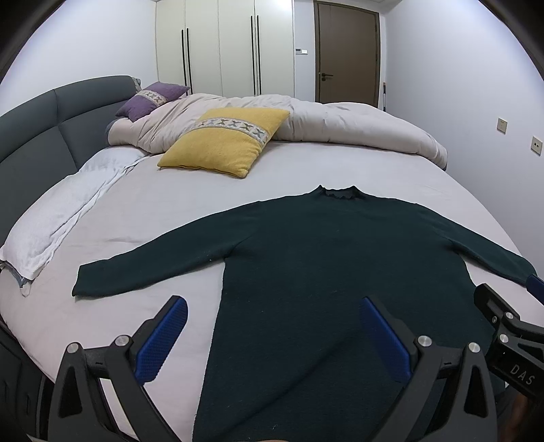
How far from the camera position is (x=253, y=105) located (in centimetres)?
94.5

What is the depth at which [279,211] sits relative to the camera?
446mm

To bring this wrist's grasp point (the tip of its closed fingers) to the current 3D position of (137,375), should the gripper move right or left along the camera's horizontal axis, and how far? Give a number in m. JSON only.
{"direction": "left", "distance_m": 0.050}

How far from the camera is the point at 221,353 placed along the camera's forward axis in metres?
0.219

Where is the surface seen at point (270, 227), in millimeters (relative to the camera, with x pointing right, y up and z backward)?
(0, 13, -405)

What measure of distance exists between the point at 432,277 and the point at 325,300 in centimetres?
21.7

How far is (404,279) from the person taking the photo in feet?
0.939

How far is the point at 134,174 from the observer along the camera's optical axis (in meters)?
0.728

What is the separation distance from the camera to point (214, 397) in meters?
0.169

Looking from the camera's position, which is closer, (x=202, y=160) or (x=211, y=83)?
(x=202, y=160)

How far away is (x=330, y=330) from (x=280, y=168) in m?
0.539

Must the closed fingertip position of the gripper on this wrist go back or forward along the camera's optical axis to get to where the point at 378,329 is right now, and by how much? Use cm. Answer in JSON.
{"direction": "back", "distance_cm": 4.7}

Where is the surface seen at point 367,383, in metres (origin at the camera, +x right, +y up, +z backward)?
(0.100, -0.155, -0.159)

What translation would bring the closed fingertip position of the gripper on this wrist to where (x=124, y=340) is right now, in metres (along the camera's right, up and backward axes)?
(-0.062, -0.011, 0.067)

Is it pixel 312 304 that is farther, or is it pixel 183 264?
pixel 183 264

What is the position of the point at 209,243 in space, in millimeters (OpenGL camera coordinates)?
(-114, -17, -374)

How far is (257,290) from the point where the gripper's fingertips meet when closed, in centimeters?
16.8

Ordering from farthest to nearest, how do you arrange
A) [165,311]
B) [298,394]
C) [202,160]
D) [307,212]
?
[202,160], [307,212], [298,394], [165,311]

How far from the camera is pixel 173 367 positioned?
20.4cm

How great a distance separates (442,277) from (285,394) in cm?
33.1

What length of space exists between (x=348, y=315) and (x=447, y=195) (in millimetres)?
607

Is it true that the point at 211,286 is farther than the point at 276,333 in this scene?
Yes

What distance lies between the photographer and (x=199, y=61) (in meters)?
1.624

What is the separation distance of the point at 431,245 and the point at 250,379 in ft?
1.361

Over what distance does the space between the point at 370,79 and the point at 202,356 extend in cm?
332.6

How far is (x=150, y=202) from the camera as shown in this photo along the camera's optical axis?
52.7cm

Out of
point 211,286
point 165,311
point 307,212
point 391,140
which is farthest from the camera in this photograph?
point 391,140
